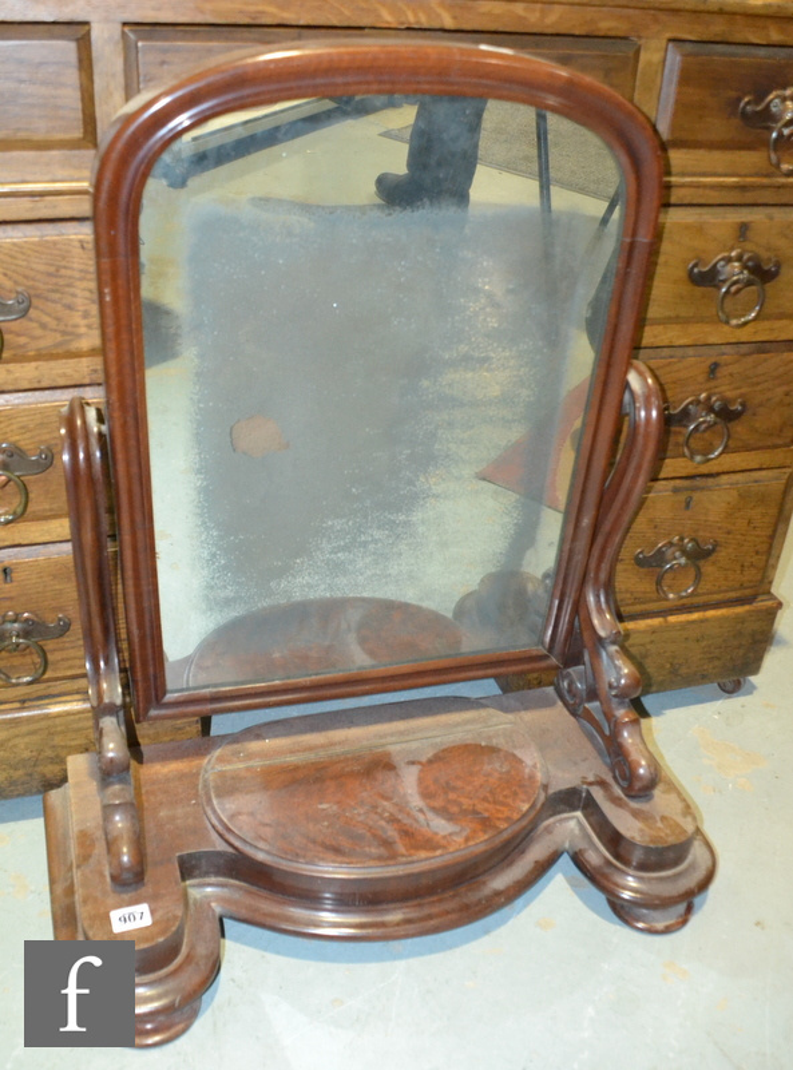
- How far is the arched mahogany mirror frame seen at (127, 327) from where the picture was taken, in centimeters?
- It's about 129.5 centimeters away.
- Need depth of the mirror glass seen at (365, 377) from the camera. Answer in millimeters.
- Its depth is about 1426 millimeters.
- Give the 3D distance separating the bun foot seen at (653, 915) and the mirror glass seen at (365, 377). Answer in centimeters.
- approx 58.9 centimeters
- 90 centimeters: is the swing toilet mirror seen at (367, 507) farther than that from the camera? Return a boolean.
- true
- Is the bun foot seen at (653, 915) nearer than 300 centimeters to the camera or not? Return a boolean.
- true
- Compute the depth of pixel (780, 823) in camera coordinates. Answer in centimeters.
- Roughly 167.4 centimeters.
